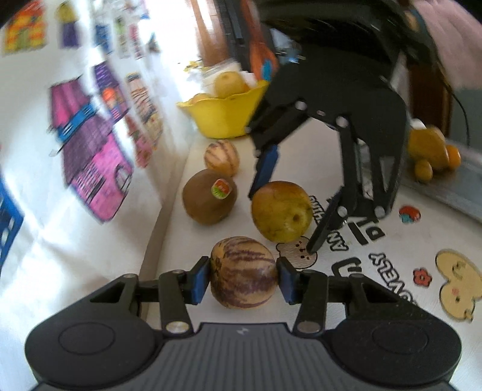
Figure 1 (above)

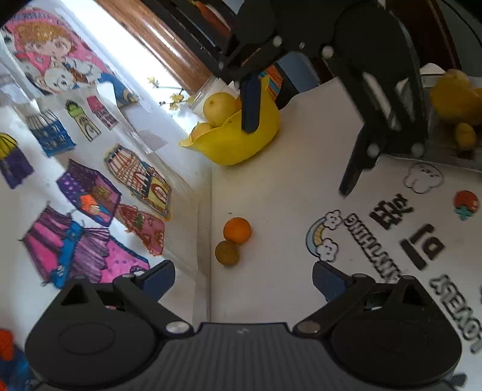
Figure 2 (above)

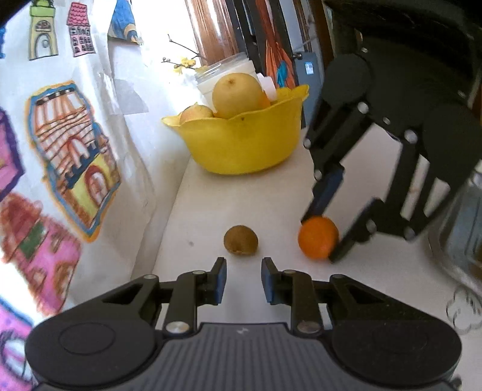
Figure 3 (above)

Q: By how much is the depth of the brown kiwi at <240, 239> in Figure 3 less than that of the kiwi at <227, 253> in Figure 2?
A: 6.5 cm
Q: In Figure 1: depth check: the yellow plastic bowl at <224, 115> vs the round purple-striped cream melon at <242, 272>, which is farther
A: the yellow plastic bowl
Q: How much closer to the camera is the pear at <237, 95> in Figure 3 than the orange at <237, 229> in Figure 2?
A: 5.4 cm
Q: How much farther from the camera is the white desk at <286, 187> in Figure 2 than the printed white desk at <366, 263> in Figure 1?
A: 13.0 cm
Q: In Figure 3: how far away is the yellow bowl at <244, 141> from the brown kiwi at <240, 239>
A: roughly 12.7 cm
